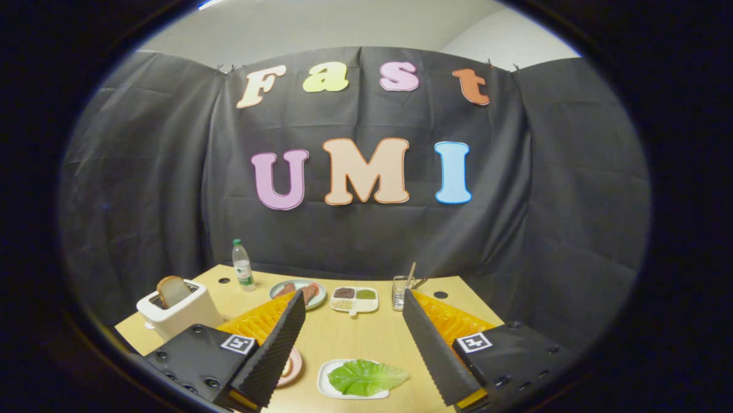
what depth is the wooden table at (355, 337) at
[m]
0.438 metres
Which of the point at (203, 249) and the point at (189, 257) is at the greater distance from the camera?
the point at (203, 249)
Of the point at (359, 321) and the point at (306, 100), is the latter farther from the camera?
yes
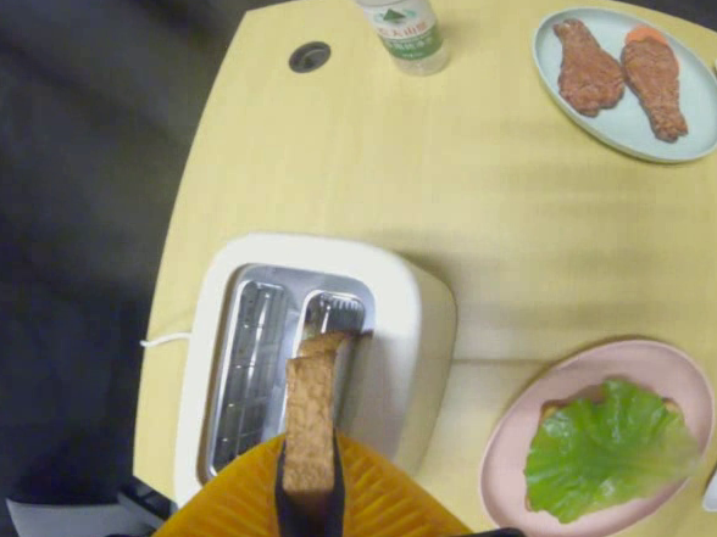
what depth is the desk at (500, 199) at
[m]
0.325 metres
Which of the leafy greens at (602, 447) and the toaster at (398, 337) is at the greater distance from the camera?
the leafy greens
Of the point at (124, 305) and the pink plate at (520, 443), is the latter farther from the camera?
no
